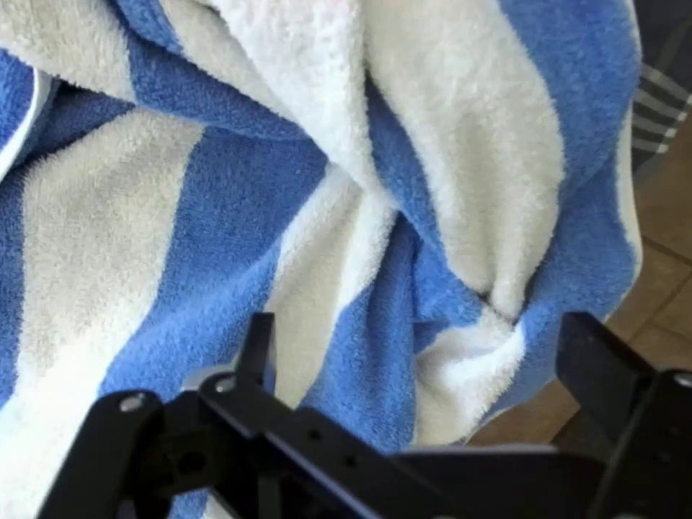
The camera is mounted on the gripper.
| camera depth of the spot at <61, 270> | 251 millimeters |
| the towel at <216, 252> camera distance | 257 millimeters |
| farther from lens, the spot at <344, 104> or the spot at <242, 210> | The spot at <242, 210> |
| the spot at <173, 99> depth (from camera) | 205 millimeters |
| estimated depth of the spot at <601, 220> | 271 millimeters |
